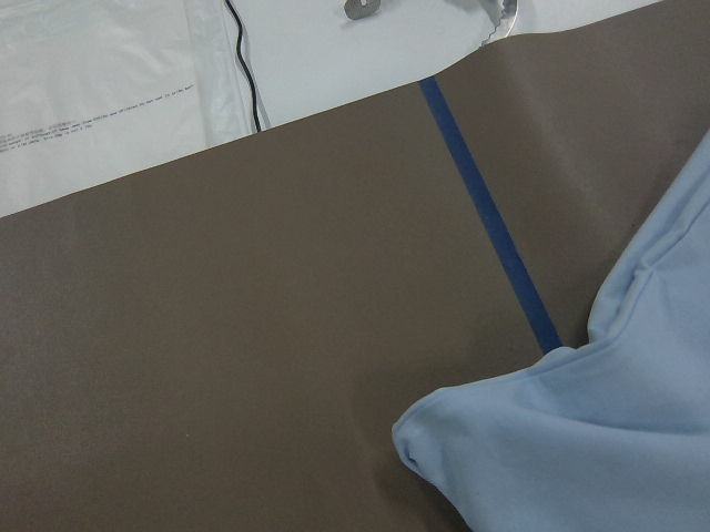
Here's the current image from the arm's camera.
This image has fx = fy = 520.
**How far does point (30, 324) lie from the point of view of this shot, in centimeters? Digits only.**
29.4

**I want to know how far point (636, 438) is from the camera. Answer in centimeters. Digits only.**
22.8

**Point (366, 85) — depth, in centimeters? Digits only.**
45.6

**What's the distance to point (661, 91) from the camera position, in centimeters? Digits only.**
29.4

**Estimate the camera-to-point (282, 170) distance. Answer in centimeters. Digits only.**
31.1

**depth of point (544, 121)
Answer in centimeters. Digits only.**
29.7

